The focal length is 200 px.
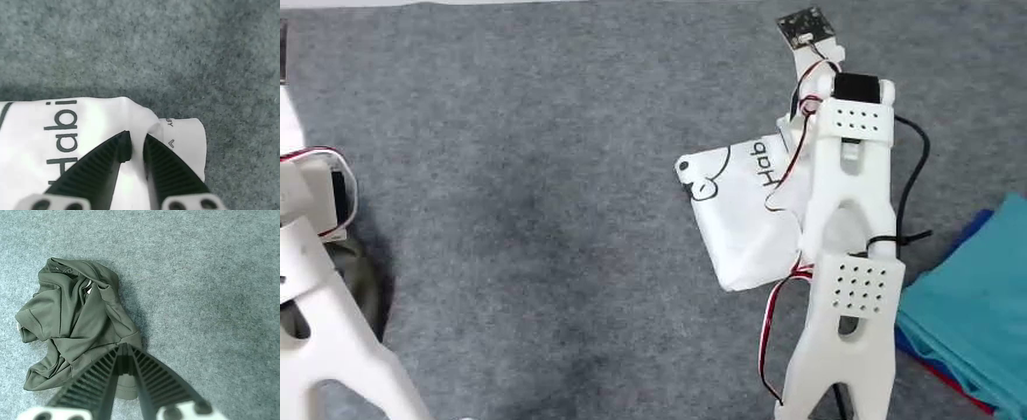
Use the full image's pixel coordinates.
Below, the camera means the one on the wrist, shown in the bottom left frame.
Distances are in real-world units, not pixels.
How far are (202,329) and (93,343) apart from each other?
0.533 ft

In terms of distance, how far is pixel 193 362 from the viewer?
28.8cm

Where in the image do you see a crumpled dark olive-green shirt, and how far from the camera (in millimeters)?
(74, 319), 289 millimeters

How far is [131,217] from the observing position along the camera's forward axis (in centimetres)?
33.8

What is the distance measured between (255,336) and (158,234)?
0.214 meters

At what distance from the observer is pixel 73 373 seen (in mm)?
294

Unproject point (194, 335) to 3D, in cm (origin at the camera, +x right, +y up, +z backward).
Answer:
(8.2, -2.9, -29.3)

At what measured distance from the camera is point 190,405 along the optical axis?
0.264ft

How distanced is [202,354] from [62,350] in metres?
0.205

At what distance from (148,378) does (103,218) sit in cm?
32.7

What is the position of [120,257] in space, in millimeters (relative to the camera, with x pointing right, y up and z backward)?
(-32, 97, -330)

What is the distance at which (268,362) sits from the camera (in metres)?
0.272

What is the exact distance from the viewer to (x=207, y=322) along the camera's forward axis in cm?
29.2

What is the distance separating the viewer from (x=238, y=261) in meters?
0.297

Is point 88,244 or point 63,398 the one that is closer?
point 63,398

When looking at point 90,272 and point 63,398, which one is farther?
point 90,272

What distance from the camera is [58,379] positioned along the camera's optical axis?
0.980 ft

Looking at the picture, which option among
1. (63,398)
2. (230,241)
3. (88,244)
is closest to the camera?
(63,398)
